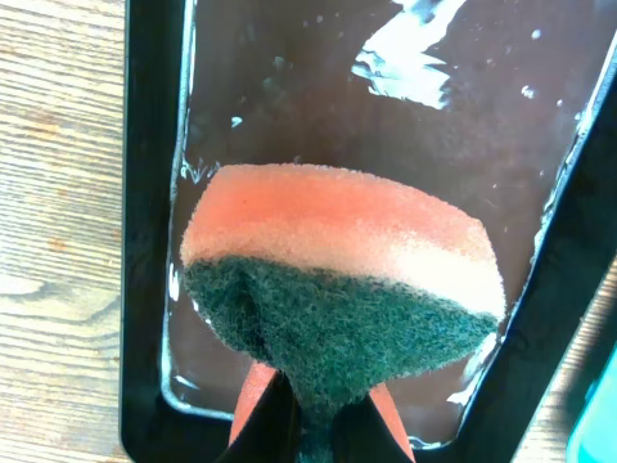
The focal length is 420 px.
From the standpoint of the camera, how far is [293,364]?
71 millimetres

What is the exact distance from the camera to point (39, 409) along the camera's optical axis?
251 mm

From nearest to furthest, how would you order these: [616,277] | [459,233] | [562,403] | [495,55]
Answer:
[459,233] < [495,55] < [616,277] < [562,403]

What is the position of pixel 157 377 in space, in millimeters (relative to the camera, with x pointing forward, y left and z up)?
(224, 81, -78)

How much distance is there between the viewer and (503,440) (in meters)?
0.205

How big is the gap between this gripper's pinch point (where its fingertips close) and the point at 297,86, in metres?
0.123

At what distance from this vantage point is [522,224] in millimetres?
191

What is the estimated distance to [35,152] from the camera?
193 millimetres

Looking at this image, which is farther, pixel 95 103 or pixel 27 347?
pixel 27 347

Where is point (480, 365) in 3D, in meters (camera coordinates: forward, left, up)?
(0.221, -0.092, -0.072)

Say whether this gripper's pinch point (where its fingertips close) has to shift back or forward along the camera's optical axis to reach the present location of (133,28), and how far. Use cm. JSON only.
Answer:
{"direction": "forward", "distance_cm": 4.1}

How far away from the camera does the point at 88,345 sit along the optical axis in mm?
232

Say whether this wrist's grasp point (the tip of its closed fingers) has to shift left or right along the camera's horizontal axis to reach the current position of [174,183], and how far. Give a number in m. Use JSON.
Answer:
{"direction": "left", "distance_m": 0.062}

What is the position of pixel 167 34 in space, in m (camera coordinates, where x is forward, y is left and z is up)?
(0.161, 0.054, 0.076)

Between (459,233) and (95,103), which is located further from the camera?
(95,103)

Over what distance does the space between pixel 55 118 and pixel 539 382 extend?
0.248 metres

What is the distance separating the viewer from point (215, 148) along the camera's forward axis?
0.606 ft

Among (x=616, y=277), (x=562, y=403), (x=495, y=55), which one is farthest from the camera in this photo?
(x=562, y=403)

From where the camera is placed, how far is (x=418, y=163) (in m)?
0.183

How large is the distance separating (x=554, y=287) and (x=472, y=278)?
0.499 feet

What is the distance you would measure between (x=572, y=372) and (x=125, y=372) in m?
0.230

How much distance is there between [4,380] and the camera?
0.800 ft

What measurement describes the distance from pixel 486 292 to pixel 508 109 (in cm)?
13.8

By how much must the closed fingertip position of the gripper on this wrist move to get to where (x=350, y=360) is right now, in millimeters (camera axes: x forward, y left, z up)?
(-27, -6, 13)

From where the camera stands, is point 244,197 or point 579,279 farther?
point 579,279

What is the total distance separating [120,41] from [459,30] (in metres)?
0.139

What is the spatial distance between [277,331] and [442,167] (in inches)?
5.49
